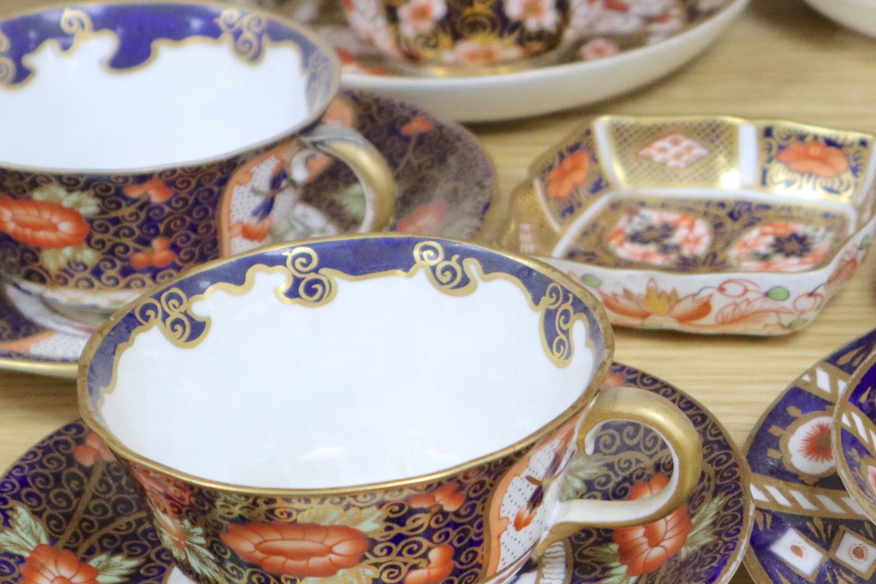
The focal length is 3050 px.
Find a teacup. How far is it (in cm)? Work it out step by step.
Position in the image: (366, 423)
Opposite edges: (84, 417), (696, 435)
Apparent size = √((696 - 84)² + (435 - 417)²) = 612 px
True size ≈ 11.2 cm
Depth = focal length × true size / apparent size = 3050 × 11.2 / 612 = 55.8 cm
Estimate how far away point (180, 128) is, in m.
0.695
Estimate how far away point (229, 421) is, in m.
0.565
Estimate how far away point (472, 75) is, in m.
0.740
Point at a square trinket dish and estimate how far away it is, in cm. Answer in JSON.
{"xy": [706, 219], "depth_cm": 69.9}
